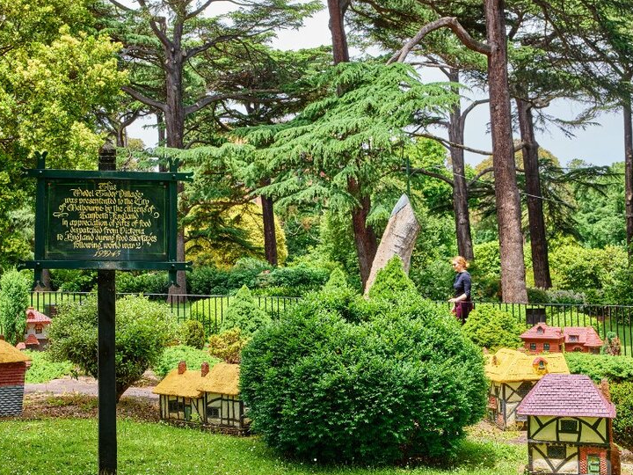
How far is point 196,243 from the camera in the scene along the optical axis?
117ft

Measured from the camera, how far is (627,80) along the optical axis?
24.7 meters

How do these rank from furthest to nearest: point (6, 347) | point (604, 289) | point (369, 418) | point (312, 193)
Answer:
point (604, 289)
point (312, 193)
point (6, 347)
point (369, 418)

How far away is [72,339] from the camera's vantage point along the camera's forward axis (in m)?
12.0

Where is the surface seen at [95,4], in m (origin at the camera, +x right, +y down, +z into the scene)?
(-7.90, -8.31, 29.18)

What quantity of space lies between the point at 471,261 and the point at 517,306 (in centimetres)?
1192

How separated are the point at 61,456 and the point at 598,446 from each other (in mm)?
5760

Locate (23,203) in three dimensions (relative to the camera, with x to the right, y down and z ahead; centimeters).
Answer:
(-893, -103, 2487)

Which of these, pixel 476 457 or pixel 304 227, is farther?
pixel 304 227

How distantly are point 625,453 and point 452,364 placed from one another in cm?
258

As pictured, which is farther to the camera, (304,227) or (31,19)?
(304,227)

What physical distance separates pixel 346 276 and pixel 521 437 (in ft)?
70.0

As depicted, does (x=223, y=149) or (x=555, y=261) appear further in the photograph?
(x=555, y=261)

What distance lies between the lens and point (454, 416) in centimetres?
936

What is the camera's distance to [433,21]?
24.5 meters

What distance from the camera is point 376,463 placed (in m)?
9.04

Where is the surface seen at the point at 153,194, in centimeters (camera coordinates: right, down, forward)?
(-171, -45, 860)

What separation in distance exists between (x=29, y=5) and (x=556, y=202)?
20.7 m

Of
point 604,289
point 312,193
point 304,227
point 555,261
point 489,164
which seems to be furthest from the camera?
point 489,164

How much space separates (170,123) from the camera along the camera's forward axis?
29494 mm

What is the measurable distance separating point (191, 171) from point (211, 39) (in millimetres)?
23738

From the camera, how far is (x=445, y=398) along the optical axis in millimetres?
9242

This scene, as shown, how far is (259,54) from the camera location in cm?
3135
